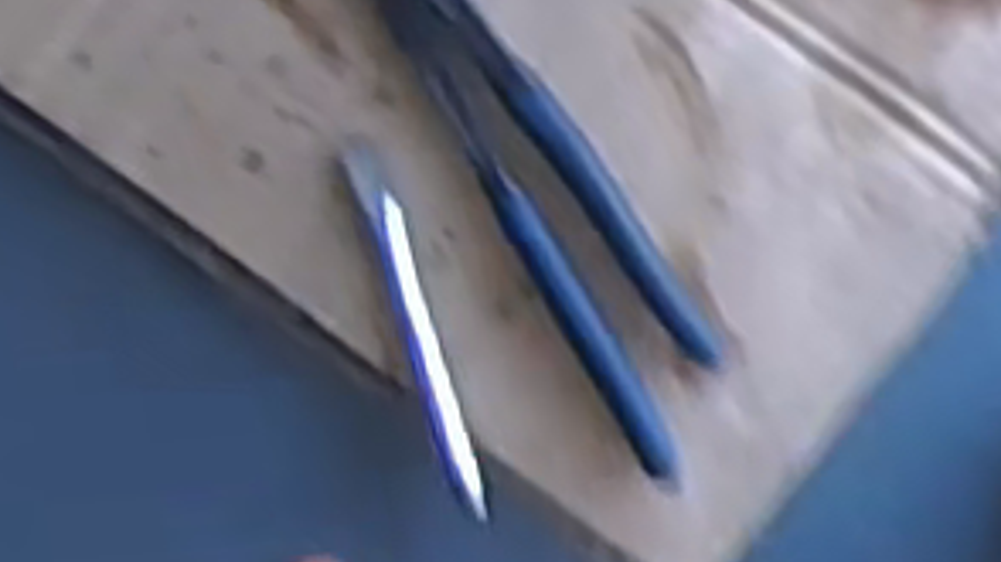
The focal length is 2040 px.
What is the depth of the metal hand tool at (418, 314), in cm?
67.5
